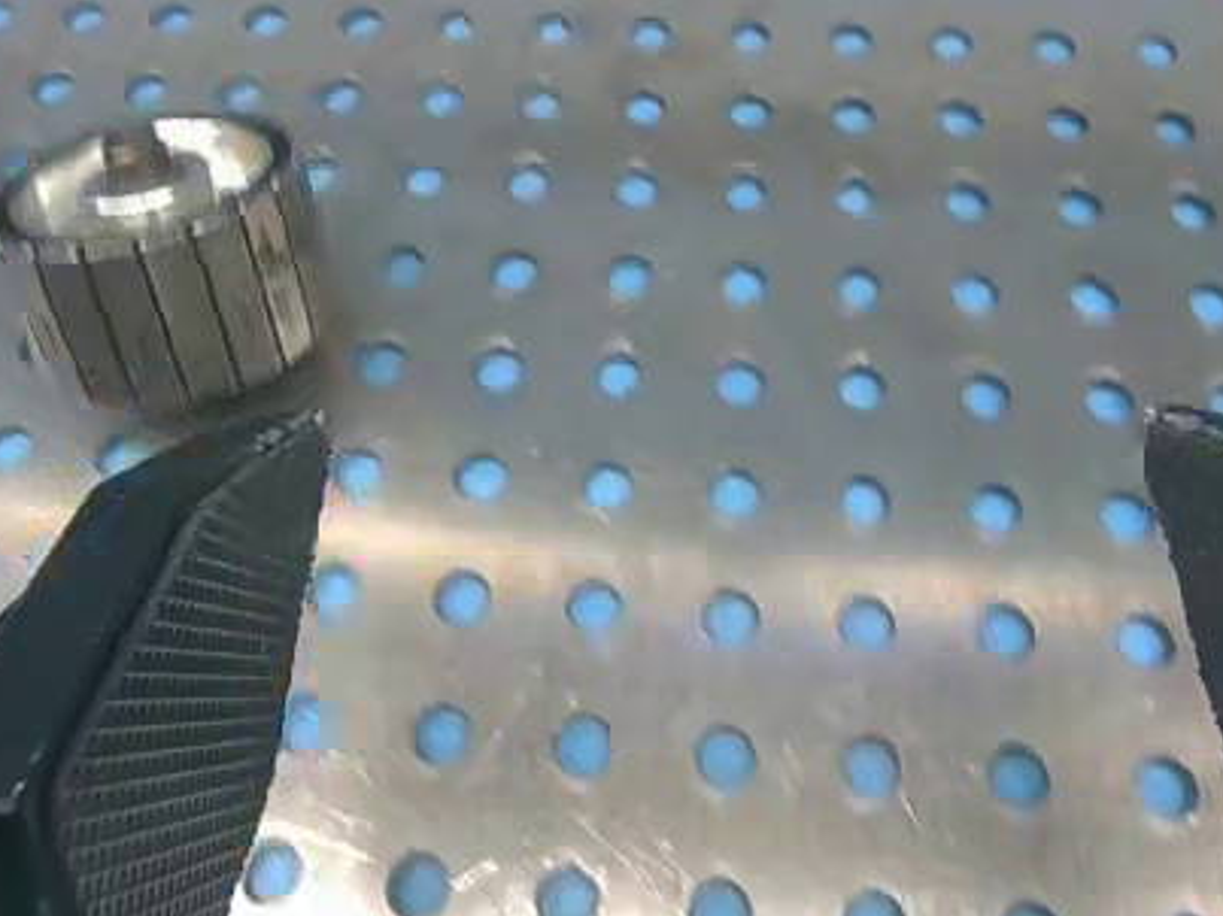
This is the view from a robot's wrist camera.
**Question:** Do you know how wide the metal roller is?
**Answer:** 42 millimeters

